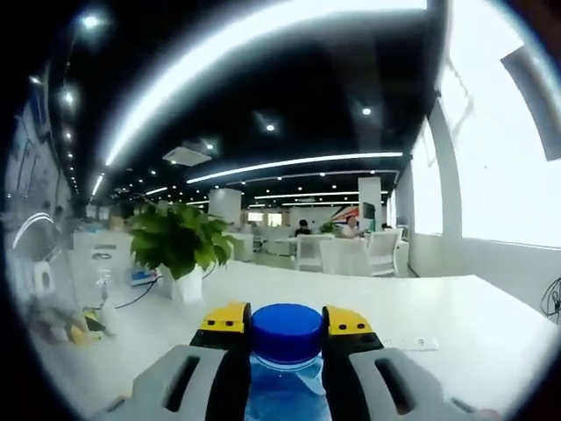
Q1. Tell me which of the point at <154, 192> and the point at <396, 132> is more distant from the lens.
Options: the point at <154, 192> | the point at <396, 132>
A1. the point at <154, 192>

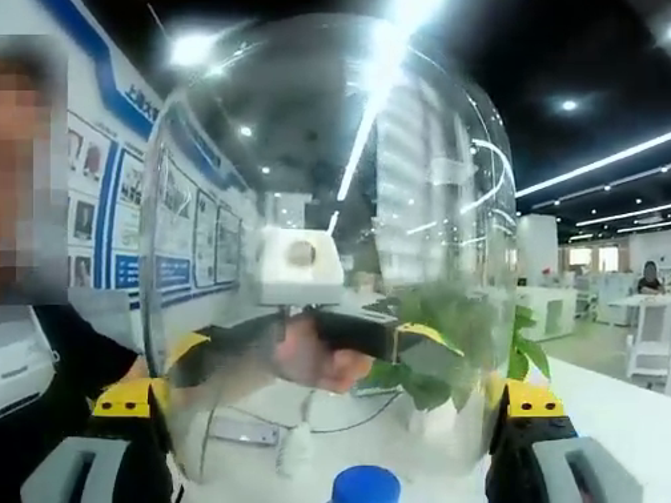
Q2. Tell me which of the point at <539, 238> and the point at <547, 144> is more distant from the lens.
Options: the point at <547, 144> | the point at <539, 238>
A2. the point at <539, 238>

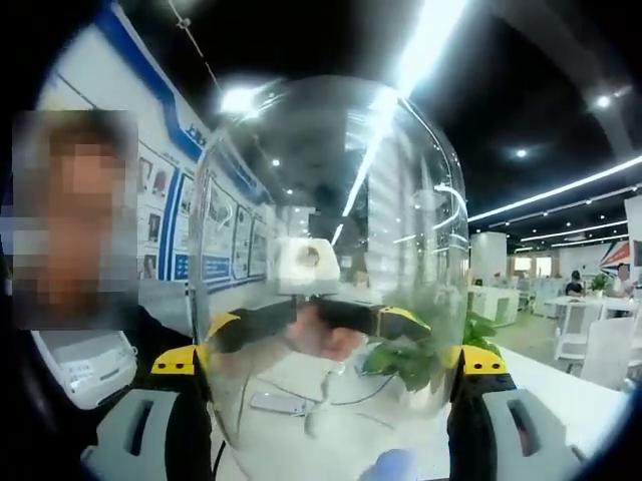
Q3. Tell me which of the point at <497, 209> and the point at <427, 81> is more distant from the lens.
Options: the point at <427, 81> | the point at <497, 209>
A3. the point at <497, 209>

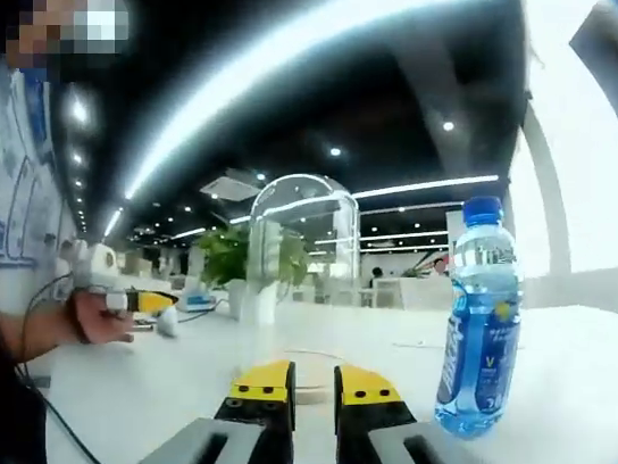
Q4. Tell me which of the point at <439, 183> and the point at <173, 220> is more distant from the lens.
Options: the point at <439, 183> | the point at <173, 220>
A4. the point at <173, 220>

